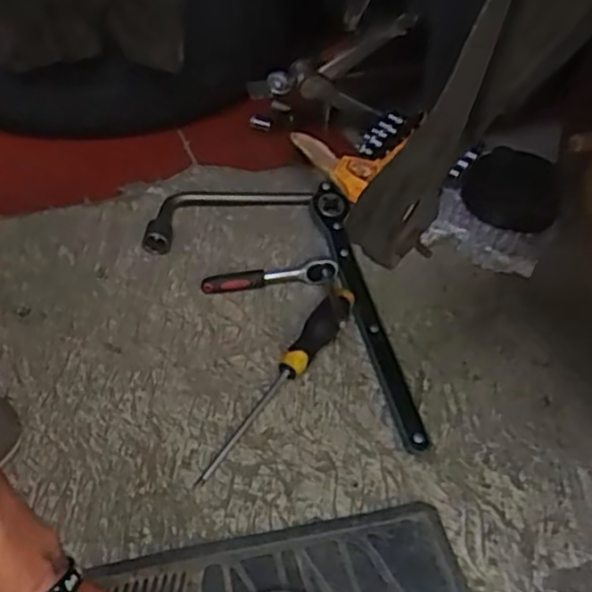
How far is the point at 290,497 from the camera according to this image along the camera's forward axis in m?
0.600

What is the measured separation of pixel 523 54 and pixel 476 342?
0.390 m

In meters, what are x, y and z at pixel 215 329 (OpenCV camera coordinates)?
(-0.083, 0.035, 0.719)

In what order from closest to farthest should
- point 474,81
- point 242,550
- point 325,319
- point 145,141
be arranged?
1. point 474,81
2. point 242,550
3. point 325,319
4. point 145,141

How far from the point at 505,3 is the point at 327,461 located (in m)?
0.427

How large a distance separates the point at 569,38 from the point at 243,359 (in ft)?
1.304

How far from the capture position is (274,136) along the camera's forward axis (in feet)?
3.072

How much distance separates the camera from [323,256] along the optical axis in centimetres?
77.2

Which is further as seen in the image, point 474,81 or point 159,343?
point 159,343

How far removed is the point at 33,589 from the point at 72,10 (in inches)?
26.68

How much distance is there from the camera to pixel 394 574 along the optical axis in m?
0.559

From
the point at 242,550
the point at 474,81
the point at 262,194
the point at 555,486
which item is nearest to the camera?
the point at 474,81

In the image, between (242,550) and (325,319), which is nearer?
(242,550)

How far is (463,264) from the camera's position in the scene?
0.801m

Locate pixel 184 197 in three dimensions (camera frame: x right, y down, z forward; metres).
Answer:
(-0.132, -0.115, 0.828)

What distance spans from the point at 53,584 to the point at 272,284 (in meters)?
0.435

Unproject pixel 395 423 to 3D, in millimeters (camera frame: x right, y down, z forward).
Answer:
(92, 120, 662)

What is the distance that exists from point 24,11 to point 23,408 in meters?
0.464

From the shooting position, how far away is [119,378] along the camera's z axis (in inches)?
26.05

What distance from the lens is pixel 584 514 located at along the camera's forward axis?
61.6cm

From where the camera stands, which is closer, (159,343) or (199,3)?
(159,343)

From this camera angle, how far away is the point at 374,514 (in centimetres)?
59.3

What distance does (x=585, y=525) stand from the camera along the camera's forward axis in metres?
0.610
